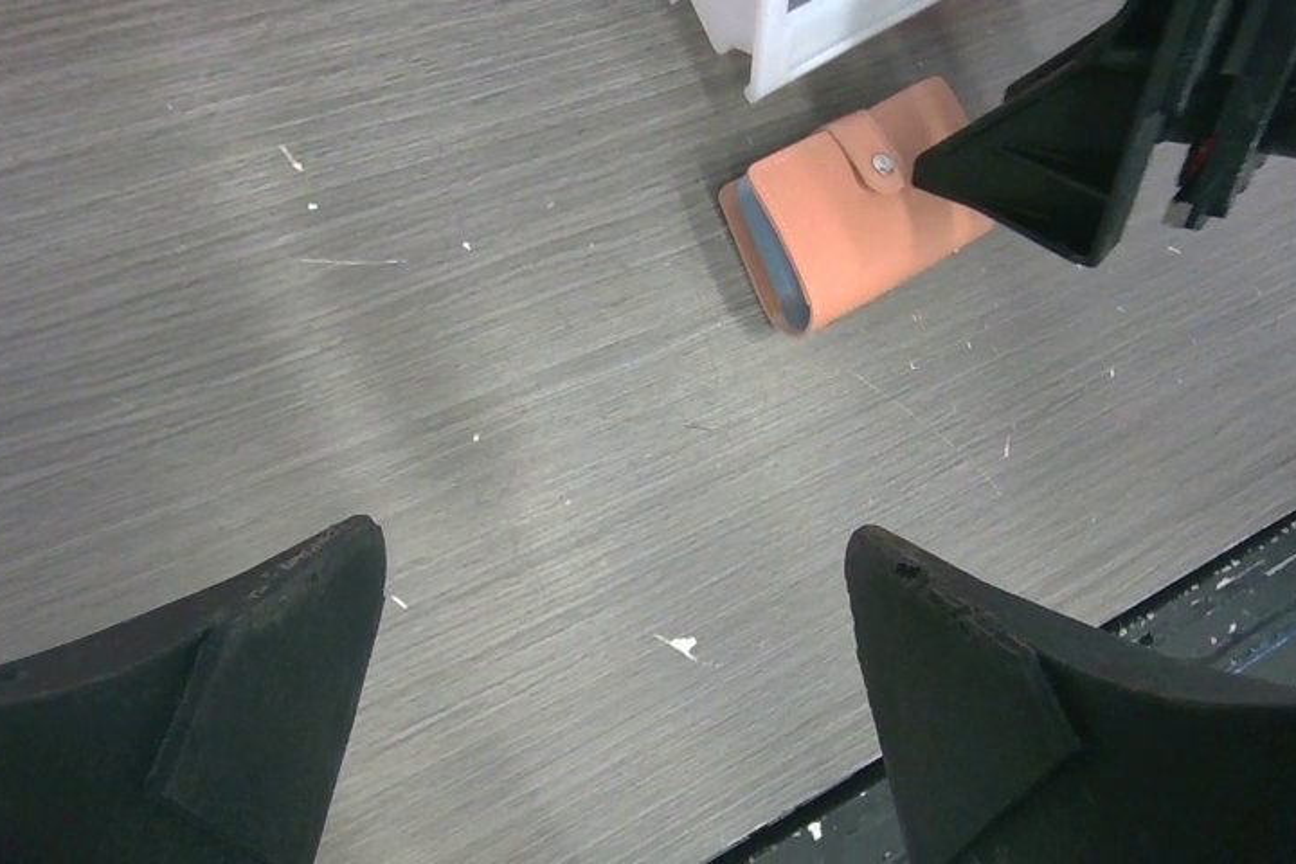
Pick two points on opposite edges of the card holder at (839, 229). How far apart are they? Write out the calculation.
Actual size ≈ 6.9 cm
Opposite edges: (821, 130), (901, 281)
Size in the image = √((901 − 821)² + (281 − 130)²) = 171 px
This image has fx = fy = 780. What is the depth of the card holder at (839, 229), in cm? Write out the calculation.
Distance = focal length × actual size ÷ size in the image = 780 × 6.9 ÷ 171 = 31.5 cm
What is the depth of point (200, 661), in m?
0.084
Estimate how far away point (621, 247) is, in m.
0.314
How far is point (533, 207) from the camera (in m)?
0.301
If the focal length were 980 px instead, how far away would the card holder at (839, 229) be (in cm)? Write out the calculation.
Distance = focal length × actual size ÷ size in the image = 980 × 6.9 ÷ 171 = 39.5 cm
